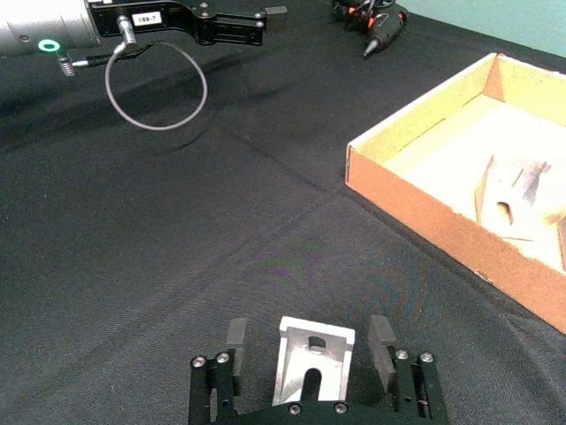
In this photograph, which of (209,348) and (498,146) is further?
(498,146)

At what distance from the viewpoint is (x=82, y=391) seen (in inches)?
7.47

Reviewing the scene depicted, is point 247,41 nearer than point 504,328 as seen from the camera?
No

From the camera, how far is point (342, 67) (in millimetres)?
410

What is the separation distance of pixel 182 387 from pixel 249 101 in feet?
0.930

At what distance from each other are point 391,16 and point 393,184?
31.2 centimetres

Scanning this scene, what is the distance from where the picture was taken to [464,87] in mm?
321

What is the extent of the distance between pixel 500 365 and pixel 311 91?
30.0 centimetres

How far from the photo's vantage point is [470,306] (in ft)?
0.680

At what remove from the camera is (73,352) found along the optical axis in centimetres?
20.4

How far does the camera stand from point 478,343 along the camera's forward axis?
0.193 metres

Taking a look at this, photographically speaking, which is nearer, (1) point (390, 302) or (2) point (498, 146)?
(1) point (390, 302)

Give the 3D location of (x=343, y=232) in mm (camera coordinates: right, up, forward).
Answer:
(44, -14, 250)

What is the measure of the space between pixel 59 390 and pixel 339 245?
0.187 meters

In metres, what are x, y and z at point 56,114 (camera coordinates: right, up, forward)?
(-0.248, 0.108, 0.379)

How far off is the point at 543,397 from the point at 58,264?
305 millimetres

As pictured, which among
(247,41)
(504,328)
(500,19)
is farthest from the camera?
(500,19)

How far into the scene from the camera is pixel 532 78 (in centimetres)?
31.2

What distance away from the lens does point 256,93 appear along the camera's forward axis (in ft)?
1.252

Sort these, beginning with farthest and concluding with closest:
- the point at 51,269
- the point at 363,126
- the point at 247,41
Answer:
the point at 363,126, the point at 247,41, the point at 51,269

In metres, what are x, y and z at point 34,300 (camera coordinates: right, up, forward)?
(-0.165, -0.058, 0.229)

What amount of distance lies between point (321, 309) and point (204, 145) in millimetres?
193

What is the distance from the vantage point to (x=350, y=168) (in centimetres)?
26.5
